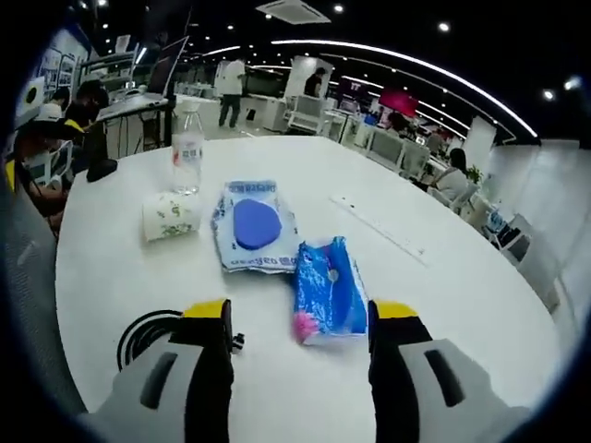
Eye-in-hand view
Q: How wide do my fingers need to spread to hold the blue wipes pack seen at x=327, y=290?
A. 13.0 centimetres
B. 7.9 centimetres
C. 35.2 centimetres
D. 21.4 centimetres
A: B
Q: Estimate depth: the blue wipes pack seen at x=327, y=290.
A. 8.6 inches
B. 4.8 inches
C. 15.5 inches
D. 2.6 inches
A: A
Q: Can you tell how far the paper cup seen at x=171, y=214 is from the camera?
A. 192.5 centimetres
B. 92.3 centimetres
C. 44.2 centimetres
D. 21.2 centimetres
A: D
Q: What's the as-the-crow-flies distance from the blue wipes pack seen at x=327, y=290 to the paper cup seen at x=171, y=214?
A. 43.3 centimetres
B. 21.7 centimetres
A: B
